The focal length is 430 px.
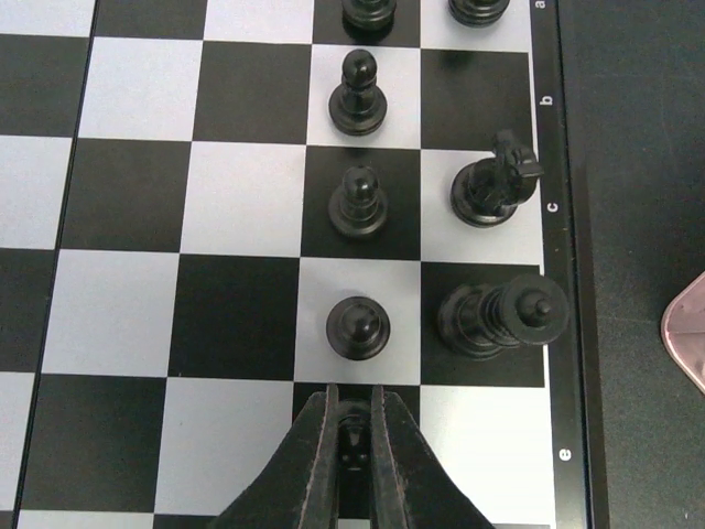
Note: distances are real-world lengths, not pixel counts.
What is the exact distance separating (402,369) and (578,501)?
2.07 inches

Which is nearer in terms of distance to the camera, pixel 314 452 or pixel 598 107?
pixel 314 452

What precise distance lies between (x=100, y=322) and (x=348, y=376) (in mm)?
64

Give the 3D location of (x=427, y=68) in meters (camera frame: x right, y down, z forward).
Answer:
(0.021, -0.057, 0.123)

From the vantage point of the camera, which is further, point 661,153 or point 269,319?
point 661,153

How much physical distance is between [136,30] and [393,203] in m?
0.09

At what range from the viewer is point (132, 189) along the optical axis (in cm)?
11.5

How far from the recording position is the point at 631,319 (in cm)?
12.7

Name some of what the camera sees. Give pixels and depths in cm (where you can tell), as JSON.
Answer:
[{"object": "black pawn", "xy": [353, 416]}, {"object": "black knight", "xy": [494, 187], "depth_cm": 10.0}]

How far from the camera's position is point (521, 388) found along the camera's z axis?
10.8 cm

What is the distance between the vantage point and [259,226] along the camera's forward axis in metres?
0.11

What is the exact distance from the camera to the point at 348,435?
3.64 inches

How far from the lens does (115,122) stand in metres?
0.12

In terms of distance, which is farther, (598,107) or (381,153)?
(598,107)

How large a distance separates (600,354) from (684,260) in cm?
4.0

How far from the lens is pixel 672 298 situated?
0.420 feet

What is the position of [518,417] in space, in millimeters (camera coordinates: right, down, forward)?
(41, 37, 106)

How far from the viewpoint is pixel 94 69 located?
0.12 m
